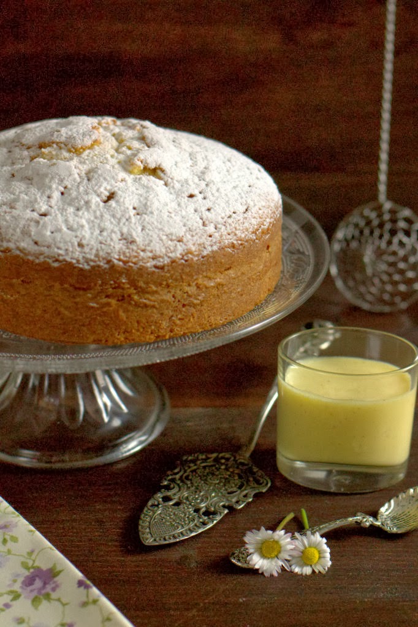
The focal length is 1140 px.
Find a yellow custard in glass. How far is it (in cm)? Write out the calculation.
Location: (345, 412)
Edge pixels: (277, 408), (413, 416)
Span in pixels = √((413 - 277)² + (416 - 408)²) = 136 px
Physical span ≈ 7.3 cm
Depth = focal length · physical span / span in pixels = 1140 · 7.3 / 136 = 61.2 cm
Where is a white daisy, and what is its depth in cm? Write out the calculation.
Location: (268, 550)
Edge pixels: (246, 533), (289, 566)
Span in pixels = √((289 - 246)² + (566 - 533)²) = 54 px
Physical span ≈ 2.8 cm
Depth = focal length · physical span / span in pixels = 1140 · 2.8 / 54 = 59.1 cm
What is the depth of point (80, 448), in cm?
67.1
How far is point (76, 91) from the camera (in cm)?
76.5
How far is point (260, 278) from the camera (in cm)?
64.9
